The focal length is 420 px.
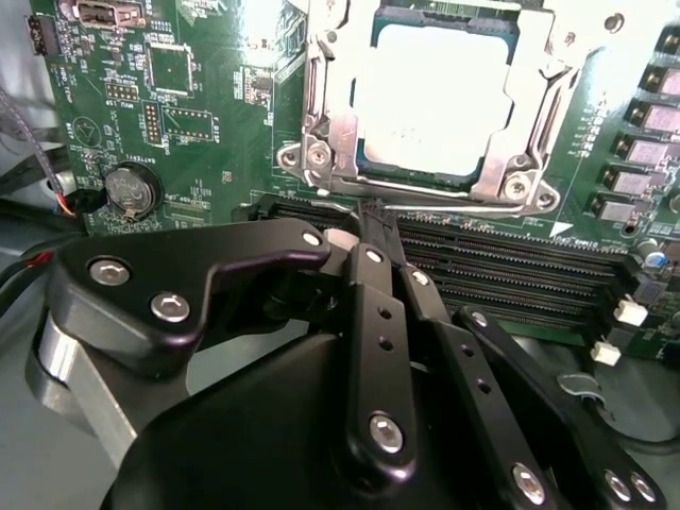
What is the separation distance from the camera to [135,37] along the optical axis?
5.74 inches

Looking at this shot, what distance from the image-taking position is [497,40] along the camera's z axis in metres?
0.12

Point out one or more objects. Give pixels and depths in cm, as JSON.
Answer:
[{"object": "thin metal lever rod", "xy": [468, 208], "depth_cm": 15.2}, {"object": "coin battery", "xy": [130, 189], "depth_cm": 17.2}, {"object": "cpu cover", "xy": [327, 117], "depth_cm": 14.2}]

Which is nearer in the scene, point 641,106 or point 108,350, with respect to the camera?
point 108,350

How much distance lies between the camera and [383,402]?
68mm

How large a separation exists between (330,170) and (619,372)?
144 mm

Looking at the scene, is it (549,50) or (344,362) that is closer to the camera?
(344,362)

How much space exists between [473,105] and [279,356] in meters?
0.10

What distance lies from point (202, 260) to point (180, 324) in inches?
0.77

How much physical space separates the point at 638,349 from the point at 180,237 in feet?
0.61

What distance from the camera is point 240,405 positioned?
2.57 inches

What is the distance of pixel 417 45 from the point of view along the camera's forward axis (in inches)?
4.92

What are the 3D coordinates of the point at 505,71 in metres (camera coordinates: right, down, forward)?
(0.050, -0.054, 0.125)

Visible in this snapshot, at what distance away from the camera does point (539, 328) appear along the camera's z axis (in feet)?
0.58

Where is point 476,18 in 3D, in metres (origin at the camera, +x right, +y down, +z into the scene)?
(0.040, -0.068, 0.121)

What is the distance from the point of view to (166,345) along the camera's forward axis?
67 millimetres

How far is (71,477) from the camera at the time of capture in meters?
0.12

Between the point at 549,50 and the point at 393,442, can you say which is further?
the point at 549,50
